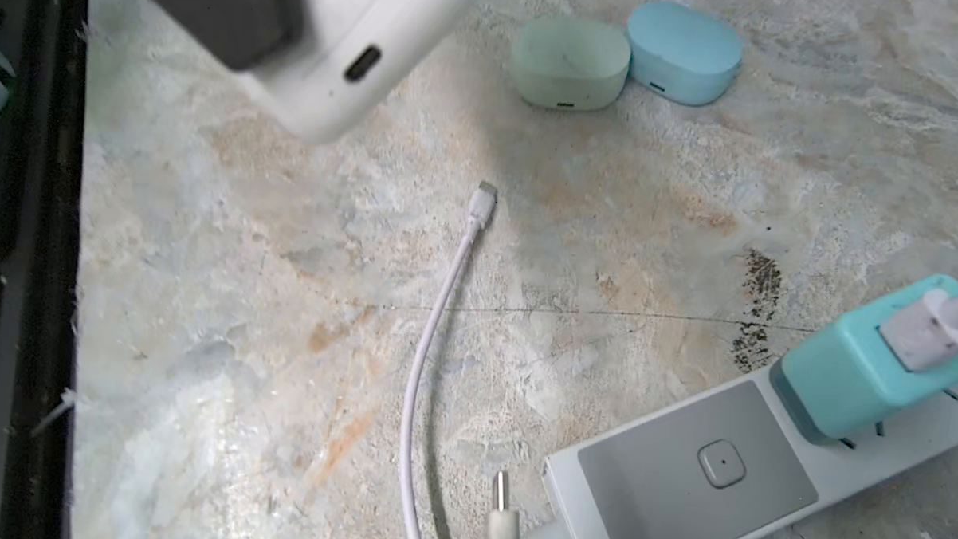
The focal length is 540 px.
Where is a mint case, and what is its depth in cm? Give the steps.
Pixel: (569, 64)
Edges: (510, 52), (627, 76)
Span in the image = sqrt((627 - 510)**2 + (76 - 52)**2) = 119 px
Real span ~ 5.8 cm
Distance = focal length * real span / span in the image = 540 * 5.8 / 119 = 26.3 cm
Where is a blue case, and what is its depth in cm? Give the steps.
Pixel: (685, 52)
Edges: (627, 35), (736, 73)
Span in the image = sqrt((736 - 627)**2 + (73 - 35)**2) = 115 px
Real span ~ 5.6 cm
Distance = focal length * real span / span in the image = 540 * 5.6 / 115 = 26.3 cm
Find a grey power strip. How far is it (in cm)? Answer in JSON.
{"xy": [669, 488], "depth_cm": 16.8}
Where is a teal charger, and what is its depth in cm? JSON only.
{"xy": [885, 361], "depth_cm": 14.0}
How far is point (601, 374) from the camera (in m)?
0.22
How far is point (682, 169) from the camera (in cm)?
26.4
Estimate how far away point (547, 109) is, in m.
0.28
